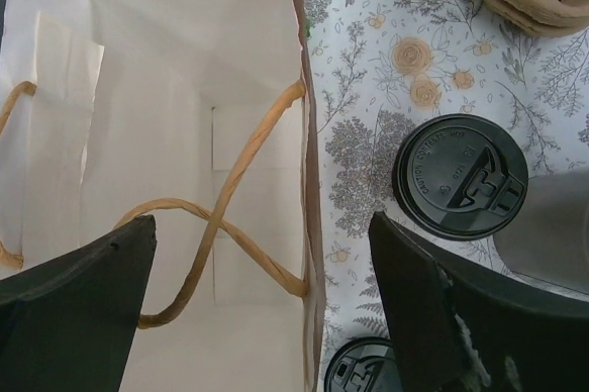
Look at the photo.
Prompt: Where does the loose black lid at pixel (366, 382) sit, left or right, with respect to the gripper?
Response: Going by the photo, right.

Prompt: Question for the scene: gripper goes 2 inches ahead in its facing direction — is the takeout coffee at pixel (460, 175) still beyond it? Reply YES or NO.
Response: YES

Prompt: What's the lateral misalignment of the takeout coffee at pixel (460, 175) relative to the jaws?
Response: Approximately 5.3 inches right.

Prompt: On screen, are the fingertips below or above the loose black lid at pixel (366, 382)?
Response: The fingertips appear above the loose black lid at pixel (366, 382) in the camera image.

